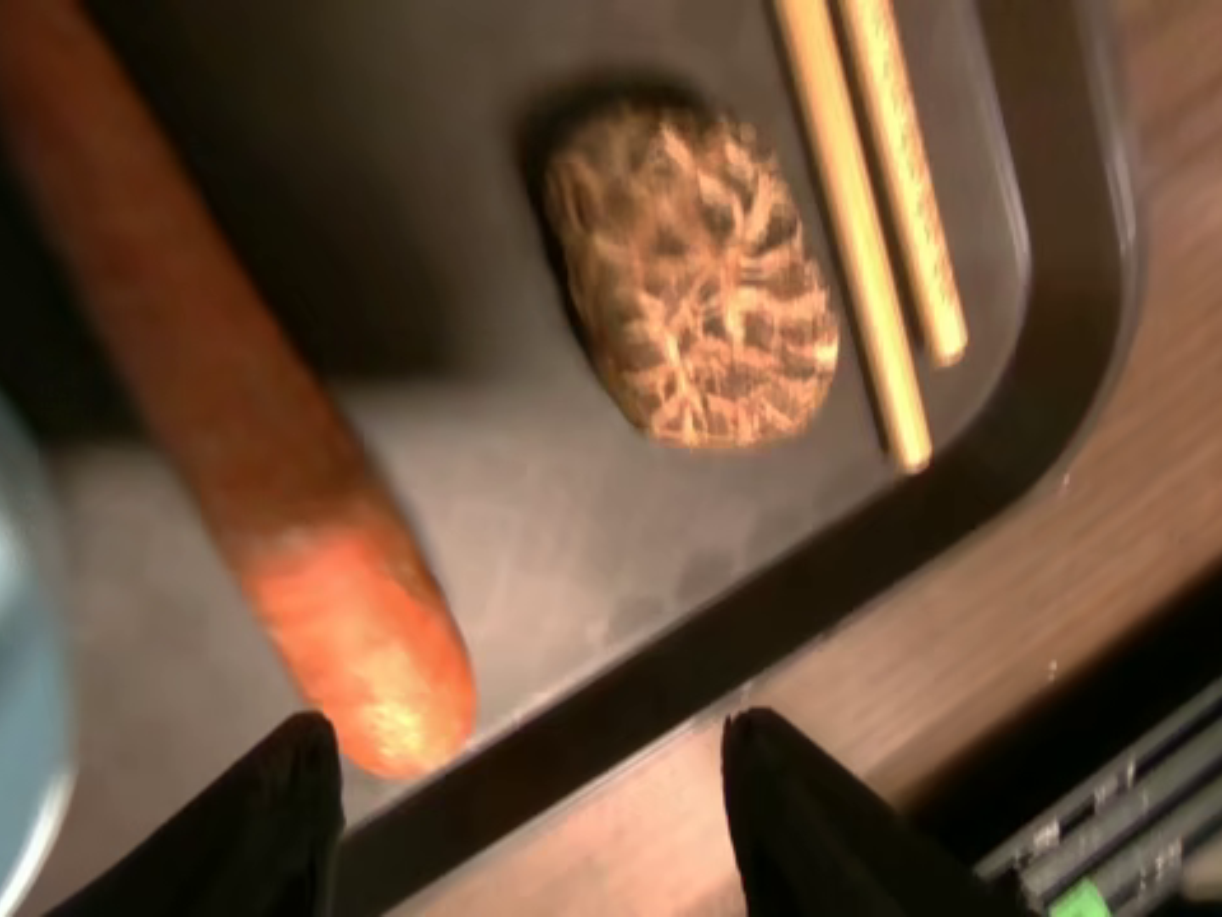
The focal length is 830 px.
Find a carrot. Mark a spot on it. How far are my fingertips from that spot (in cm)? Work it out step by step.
Where the fingertips would meet: pixel (524, 751), depth ≈ 9.5 cm
Carrot: pixel (253, 434), depth ≈ 11.3 cm
Ahead = object depth − fingertip depth = 11.3 − 9.5 = 1.8 cm
Right of the fingertips ≈ -3.7 cm
Down from the fingertips ≈ -3.7 cm
Total distance = √(ahead² + right² + down²) = √(1.8² + (-3.7)² + (-3.7)²) = 5.5 cm
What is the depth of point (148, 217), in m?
0.11
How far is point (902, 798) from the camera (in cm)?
21.4
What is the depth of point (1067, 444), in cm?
16.9
